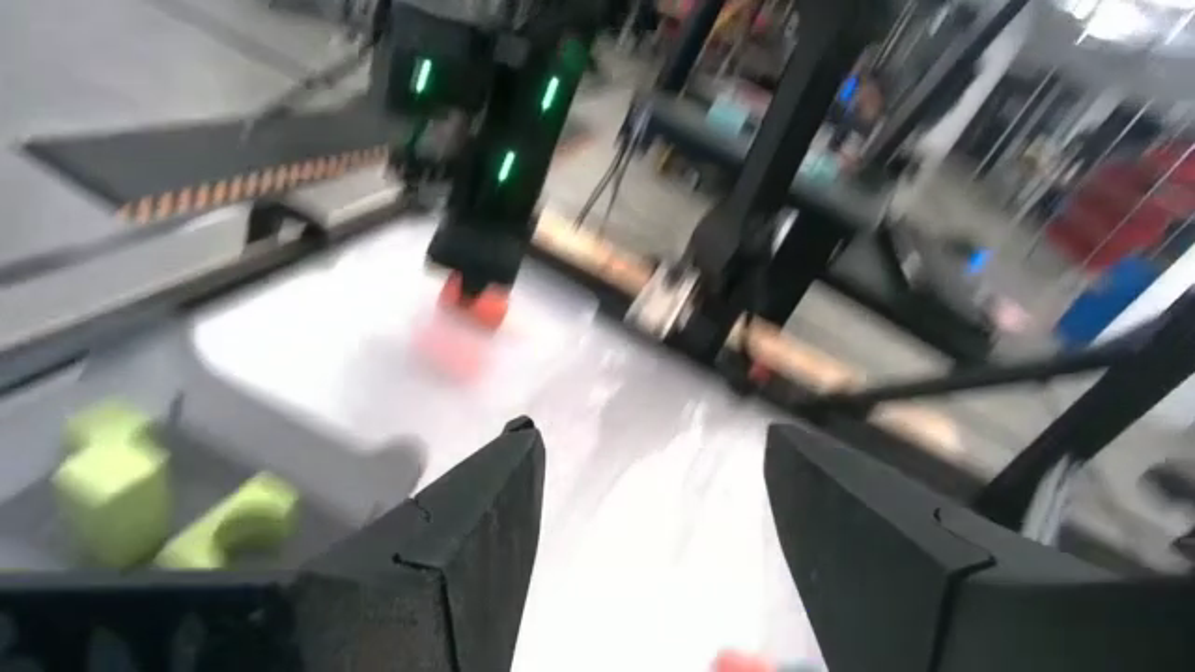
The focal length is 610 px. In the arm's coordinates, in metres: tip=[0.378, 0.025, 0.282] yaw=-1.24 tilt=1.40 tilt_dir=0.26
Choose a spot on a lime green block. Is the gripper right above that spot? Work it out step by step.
Lime green block: pixel (109, 478)
Spot straight below the gripper: below the picture
Offset right in the picture ≈ -0.173 m
Offset up in the picture ≈ 0.121 m
Picture right, in the arm's axes = (cos(yaw), sin(yaw)) = (cos(-1.24), sin(-1.24)) = (0.325, -0.946)
Picture up, in the arm's axes = (-sin(yaw), cos(yaw)) = (0.946, 0.325)
Move = offset right × picture right + offset up × picture up = -0.173 × (0.325, -0.946) + 0.121 × (0.946, 0.325) = (0.058, 0.203) m
New position = tip + move = (0.378, 0.025) + (0.058, 0.203) = (0.436, 0.228) m
Distance to move = √(0.058² + 0.203²) = 0.211 m
Lined up (within 0.02 m)? 0.211 ≥ 0.02, so no
